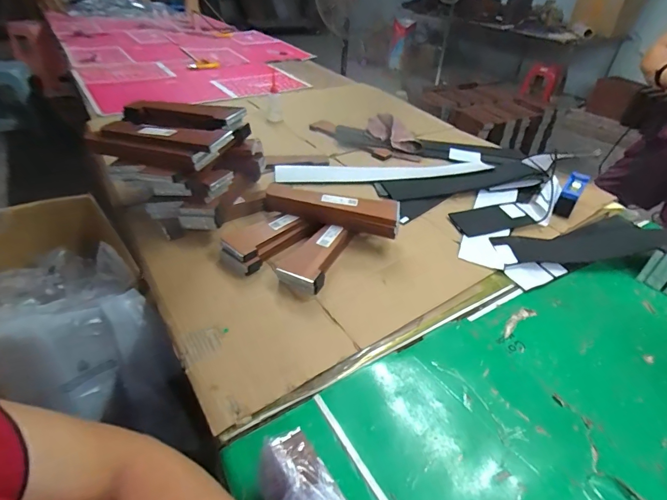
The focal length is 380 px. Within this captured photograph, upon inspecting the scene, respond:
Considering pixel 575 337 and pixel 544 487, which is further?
pixel 575 337

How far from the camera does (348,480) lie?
48.9 centimetres

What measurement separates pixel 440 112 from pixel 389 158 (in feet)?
4.288

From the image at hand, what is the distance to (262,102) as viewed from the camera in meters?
1.448

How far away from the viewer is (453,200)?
1006mm

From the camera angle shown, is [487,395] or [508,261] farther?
[508,261]

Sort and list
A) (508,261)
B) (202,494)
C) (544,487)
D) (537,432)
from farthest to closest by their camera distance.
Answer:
(508,261) > (537,432) > (544,487) > (202,494)

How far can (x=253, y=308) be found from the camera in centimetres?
69.2

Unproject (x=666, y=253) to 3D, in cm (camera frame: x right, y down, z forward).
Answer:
(67.4, 0.7, 76.7)

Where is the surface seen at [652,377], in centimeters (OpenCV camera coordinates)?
(52.8, 21.1, 62.6)

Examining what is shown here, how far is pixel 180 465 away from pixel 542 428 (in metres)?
0.492

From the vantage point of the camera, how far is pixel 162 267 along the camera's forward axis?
78.3 cm

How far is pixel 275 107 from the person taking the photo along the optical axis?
4.736ft

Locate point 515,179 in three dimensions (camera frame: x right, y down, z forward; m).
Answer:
(0.507, -0.195, 1.053)

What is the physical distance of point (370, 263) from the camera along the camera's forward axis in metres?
0.818

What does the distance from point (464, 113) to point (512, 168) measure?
1.341 m

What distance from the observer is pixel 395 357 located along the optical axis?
0.638 metres

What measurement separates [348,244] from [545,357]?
1.442 ft

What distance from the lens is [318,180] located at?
3.435 ft

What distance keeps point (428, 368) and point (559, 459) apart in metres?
0.208

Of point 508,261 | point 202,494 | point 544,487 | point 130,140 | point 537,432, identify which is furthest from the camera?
point 508,261

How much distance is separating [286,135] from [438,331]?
863 millimetres

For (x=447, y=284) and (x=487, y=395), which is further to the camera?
(x=447, y=284)
